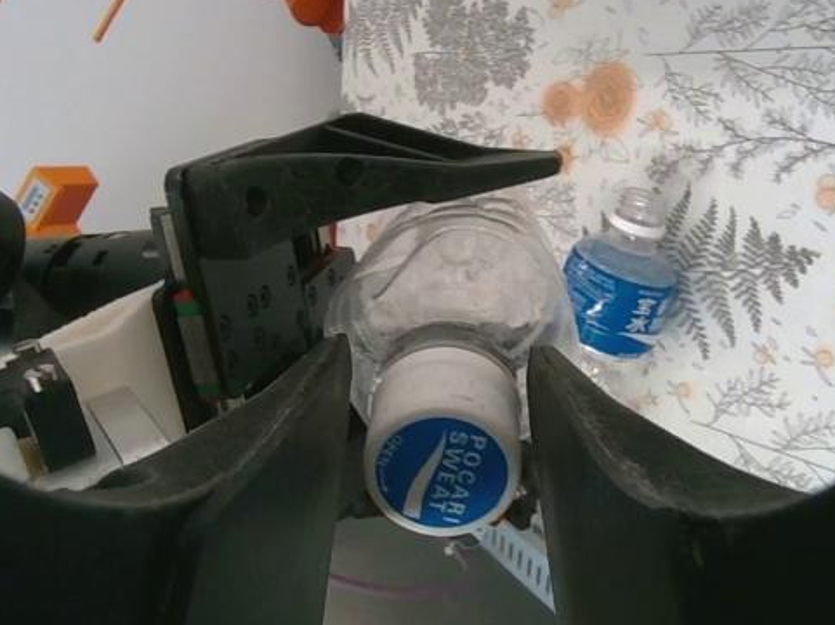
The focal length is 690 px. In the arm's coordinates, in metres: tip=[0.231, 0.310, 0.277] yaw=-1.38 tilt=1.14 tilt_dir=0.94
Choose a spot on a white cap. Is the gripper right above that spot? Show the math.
White cap: at (445, 408)
Where the gripper would land: (438, 354)
Gap right in the image ~ 0.025 m
Gap up in the image ~ -0.002 m
Image right, in the arm's axes = (cos(yaw), sin(yaw)) = (cos(-1.38), sin(-1.38)) = (0.190, -0.982)
Image up, in the arm's axes = (-sin(yaw), cos(yaw)) = (0.982, 0.190)
Move = gap right * image right + gap up * image up = 0.025 * (0.190, -0.982) + (-0.002) * (0.982, 0.190) = (0.003, -0.025) m
New position = tip + move = (0.231, 0.310) + (0.003, -0.025) = (0.234, 0.285) m
Length of the move = sqrt(0.003**2 + (-0.025)**2) = 0.025 m
Lined up (within 0.02 m)? 0.025 >= 0.02, so no
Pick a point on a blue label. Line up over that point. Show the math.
Blue label: at (440, 469)
Where the gripper would land: (438, 354)
Gap right in the image ~ 0.024 m
Gap up in the image ~ -0.014 m
Image right, in the arm's axes = (cos(yaw), sin(yaw)) = (cos(-1.38), sin(-1.38)) = (0.190, -0.982)
Image up, in the arm's axes = (-sin(yaw), cos(yaw)) = (0.982, 0.190)
Move = gap right * image right + gap up * image up = 0.024 * (0.190, -0.982) + (-0.014) * (0.982, 0.190) = (-0.009, -0.026) m
New position = tip + move = (0.231, 0.310) + (-0.009, -0.026) = (0.222, 0.284) m
Length of the move = sqrt((-0.009)**2 + (-0.026)**2) = 0.028 m
Lined up already (within 0.02 m)? 0.028 >= 0.02, so no
